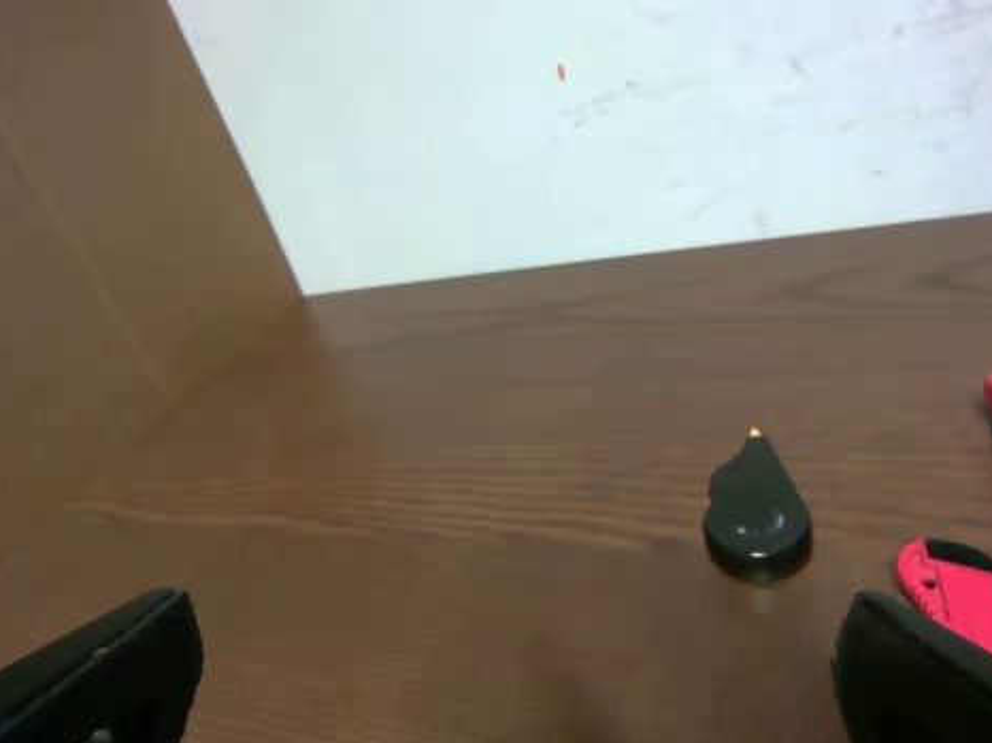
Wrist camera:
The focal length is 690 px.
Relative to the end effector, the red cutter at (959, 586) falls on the right.
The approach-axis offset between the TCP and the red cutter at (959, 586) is 5 inches.
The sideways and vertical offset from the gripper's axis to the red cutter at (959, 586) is 7 inches right and 4 inches down.
